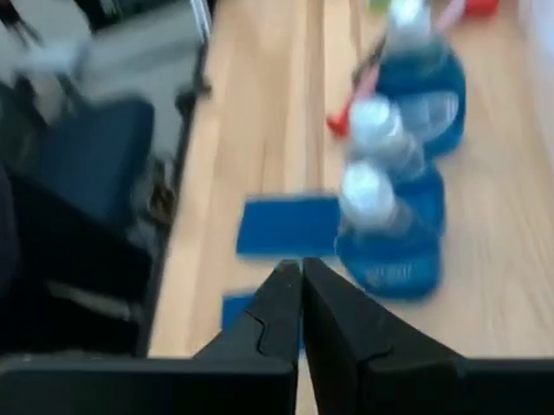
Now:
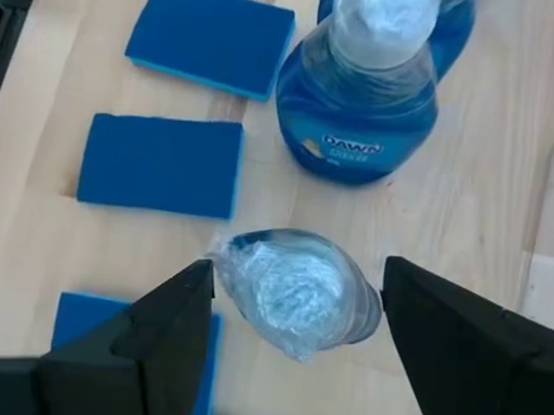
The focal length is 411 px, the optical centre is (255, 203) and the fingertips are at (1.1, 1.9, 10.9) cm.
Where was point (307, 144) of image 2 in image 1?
[369, 278]
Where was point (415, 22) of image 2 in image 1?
[377, 200]
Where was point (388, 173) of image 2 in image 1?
[437, 283]
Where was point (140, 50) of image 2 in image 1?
[245, 248]
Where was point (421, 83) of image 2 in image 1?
[407, 224]
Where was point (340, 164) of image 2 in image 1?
[396, 284]
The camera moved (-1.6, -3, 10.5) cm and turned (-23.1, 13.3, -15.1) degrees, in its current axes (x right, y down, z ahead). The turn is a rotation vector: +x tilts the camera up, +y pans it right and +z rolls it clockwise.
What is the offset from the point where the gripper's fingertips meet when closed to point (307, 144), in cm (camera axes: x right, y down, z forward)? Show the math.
In image 1: (369, 278)
Lens distortion: small
Corrected for the turn = (369, 278) rotated by (23.1, -13.3, 15.1) degrees = (270, 125)
Disparity in x = 270 − 307 = -37 px
Pixels from centre = 270 − 255 = 15 px
Depth = (focal length × move right − pixels from centre × move ahead) ÷ disparity = (411 × (-1.6) − 15 × 10.5) ÷ (-37) = (-657.6 − 157.5) ÷ (-37) = -815.1 ÷ (-37) = 22.0 cm
Right of the camera = (x − centre x) × depth ÷ focal length = (307 − 255) × 22.0 ÷ 411 = 2.8 cm
Down from the camera = (y − centre y) × depth ÷ focal length = (144 − 203) × 22.0 ÷ 411 = -3.2 cm
Offset = (right, down, depth) − fingertips = (2.8, -3.2, 22.0) − (1.1, 1.9, 10.9) = (1.7, -5.1, 11.1) cm
Would the fingertips close on that exact spot? no
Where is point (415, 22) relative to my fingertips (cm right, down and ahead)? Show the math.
In image 1: (377, 200)
Lens distortion: small
Corrected for the turn = (377, 200) rotated by (23.1, -13.3, 15.1) degrees = (302, 51)
Disparity in x = 302 − 415 = -113 px
Pixels from centre = 302 − 255 = 47 px
Depth = (focal length × move right − pixels from centre × move ahead) ÷ disparity = (411 × (-1.6) − 47 × 10.5) ÷ (-113) = (-657.6 − 493.5) ÷ (-113) = -1151.1 ÷ (-113) = 10.2 cm
Right of the camera = (x − centre x) × depth ÷ focal length = (415 − 255) × 10.2 ÷ 411 = 4.0 cm
Down from the camera = (y − centre y) × depth ÷ focal length = (22 − 203) × 10.2 ÷ 411 = -4.5 cm
Offset = (right, down, depth) − fingertips = (4.0, -4.5, 10.2) − (1.1, 1.9, 10.9) = (2.9, -6.4, -0.7) cm
Would the fingertips close on that exact spot? no
